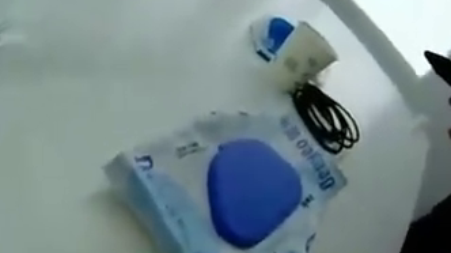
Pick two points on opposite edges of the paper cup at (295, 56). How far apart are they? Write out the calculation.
Actual size ≈ 6.2 cm
Endpoints: (283, 44), (316, 77)
Size in the image = √((316 - 283)² + (77 - 44)²) = 47 px
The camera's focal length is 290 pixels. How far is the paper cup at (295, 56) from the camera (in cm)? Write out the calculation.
Depth = focal length × actual size / size in the image = 290 × 6.2 / 47 = 38.3 cm
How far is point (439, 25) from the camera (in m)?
1.585
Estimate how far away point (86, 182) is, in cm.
15.6
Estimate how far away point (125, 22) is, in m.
0.261
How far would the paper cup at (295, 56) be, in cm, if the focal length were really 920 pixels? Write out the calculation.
Depth = focal length × actual size / size in the image = 920 × 6.2 / 47 = 121.4 cm
